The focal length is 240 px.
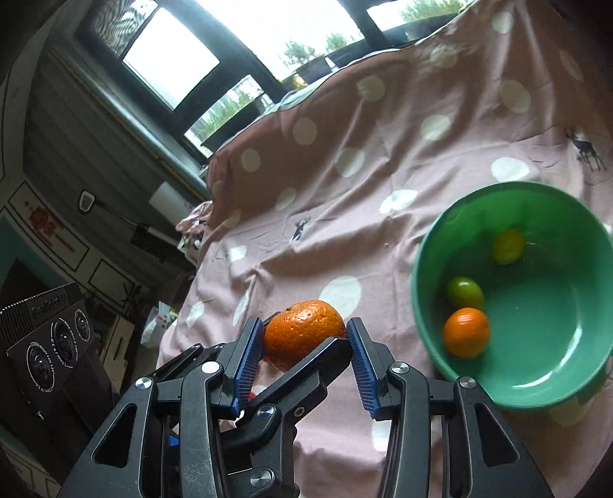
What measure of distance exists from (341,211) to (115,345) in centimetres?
215.3

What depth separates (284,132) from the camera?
530 mm

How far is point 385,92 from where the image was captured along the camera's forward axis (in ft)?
1.290

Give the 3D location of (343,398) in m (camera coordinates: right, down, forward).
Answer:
(0.040, 0.145, 0.220)

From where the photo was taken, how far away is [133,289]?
1899 mm

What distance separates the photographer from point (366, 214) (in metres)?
0.361

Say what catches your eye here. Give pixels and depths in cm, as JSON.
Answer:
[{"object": "yellow-green fruit", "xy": [508, 246], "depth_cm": 17.4}, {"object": "green bowl", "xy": [433, 238], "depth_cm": 19.3}, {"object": "green fruit", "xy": [464, 293], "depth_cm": 18.2}, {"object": "orange mandarin", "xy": [305, 330], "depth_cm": 10.8}]

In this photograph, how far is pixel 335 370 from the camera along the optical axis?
9.3cm

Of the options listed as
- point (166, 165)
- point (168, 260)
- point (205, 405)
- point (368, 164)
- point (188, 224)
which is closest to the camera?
point (205, 405)

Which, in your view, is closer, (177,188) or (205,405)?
(205,405)

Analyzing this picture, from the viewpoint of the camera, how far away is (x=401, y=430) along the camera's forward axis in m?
0.048

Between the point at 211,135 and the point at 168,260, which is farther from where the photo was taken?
the point at 168,260

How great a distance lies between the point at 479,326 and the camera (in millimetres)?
151

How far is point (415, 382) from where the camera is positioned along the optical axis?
6.6cm

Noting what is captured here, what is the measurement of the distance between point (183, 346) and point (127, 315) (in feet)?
6.526

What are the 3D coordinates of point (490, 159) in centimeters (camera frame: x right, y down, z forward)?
(29.5, -16.6, 26.5)

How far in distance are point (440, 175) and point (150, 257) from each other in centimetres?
212.6

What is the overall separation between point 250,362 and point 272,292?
1.012 ft
